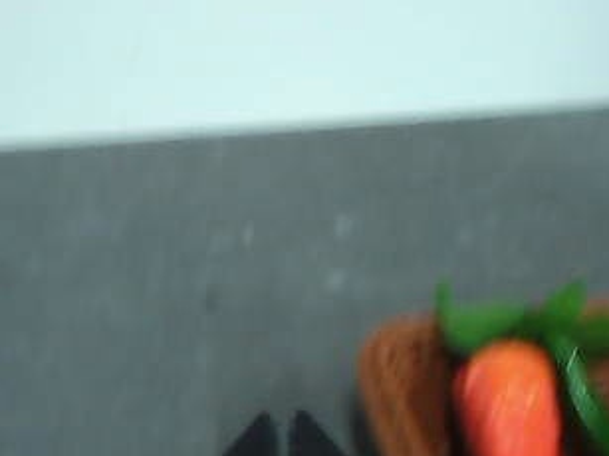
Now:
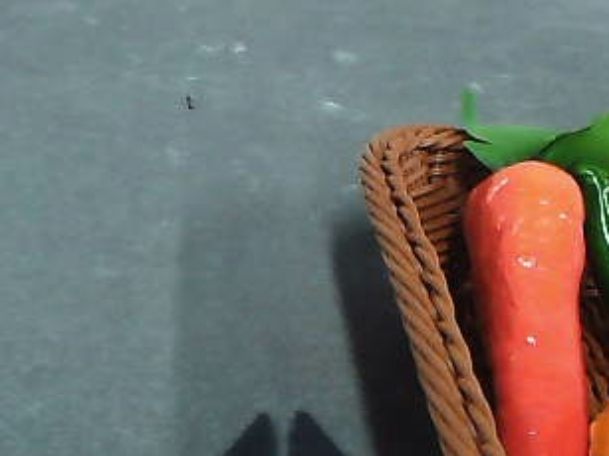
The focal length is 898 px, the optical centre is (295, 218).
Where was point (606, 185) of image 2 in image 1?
[572, 352]
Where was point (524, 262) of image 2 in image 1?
[504, 445]
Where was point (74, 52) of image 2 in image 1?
[105, 268]
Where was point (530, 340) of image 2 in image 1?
out of view
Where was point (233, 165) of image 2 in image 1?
[255, 358]
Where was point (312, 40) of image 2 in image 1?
[313, 215]
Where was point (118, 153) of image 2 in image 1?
[153, 364]
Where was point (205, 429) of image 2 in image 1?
out of view
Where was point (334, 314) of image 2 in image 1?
out of view
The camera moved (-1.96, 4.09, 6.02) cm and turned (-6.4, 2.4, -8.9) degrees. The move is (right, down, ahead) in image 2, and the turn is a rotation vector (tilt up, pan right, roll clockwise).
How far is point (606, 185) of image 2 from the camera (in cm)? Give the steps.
Match in image 1: (572, 352)
Lens distortion: small
With the camera's turn undone = (572, 352) rotated by (6.4, -2.4, 8.9) degrees = (512, 287)
Shift in y = 287 − 185 = 102 px
Pixels from centre = 287 − 218 = 69 px
Depth = (focal length × move down − pixels from centre × move ahead) ÷ shift = (898 × 4.09 − 69 × 6.02) ÷ 102 = (3672.82 − 415.38) ÷ 102 = 3257.44 ÷ 102 = 31.9 cm
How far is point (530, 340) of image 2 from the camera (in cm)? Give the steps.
Match in image 1: out of view, so can't triangulate
Depth ≈ 27.0 cm
